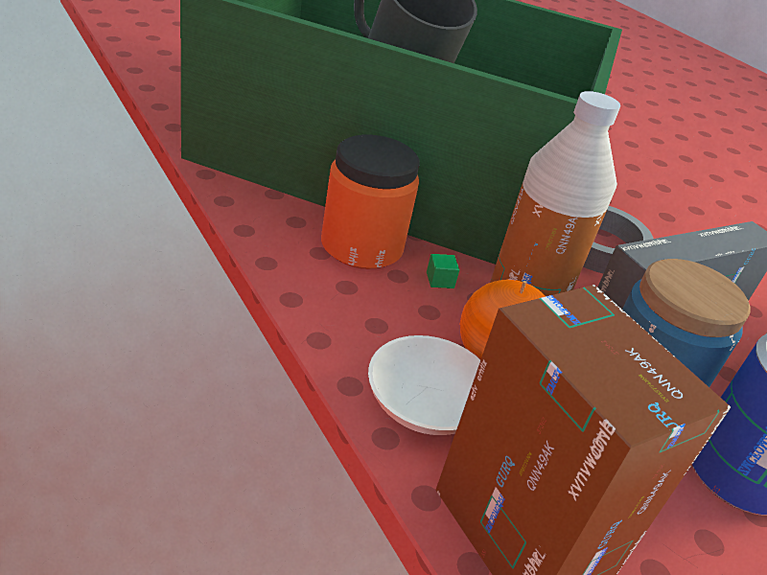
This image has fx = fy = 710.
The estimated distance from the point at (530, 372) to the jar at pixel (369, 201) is 27.3 centimeters.
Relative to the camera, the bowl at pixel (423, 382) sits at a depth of 52.9 centimeters.
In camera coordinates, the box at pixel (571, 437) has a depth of 33.5 centimeters.
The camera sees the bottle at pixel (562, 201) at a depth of 53.0 centimeters.
